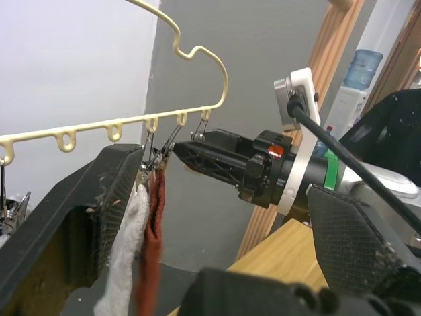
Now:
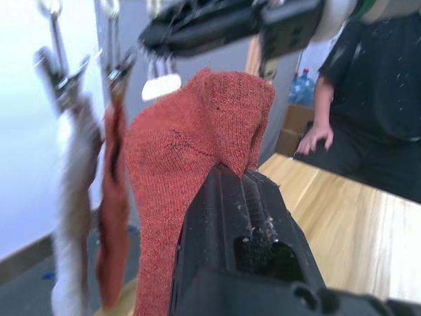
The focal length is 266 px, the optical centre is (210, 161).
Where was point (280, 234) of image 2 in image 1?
on the gripper
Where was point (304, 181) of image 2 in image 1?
hidden
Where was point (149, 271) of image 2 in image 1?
moved
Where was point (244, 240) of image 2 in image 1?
on the gripper
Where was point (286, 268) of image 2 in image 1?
on the gripper
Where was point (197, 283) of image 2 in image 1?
on the gripper
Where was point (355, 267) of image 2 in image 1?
out of view
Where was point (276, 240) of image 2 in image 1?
on the gripper
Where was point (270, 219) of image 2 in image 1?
on the gripper
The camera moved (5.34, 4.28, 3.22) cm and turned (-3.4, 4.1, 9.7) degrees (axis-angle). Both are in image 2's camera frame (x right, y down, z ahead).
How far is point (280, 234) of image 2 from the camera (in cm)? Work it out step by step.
Same point in image 1: it moves with the camera, so can't triangulate
Depth by eye ≈ 6.3 cm
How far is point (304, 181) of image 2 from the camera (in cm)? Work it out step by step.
Same point in image 1: hidden, so can't triangulate
Depth by eye ≈ 51.6 cm
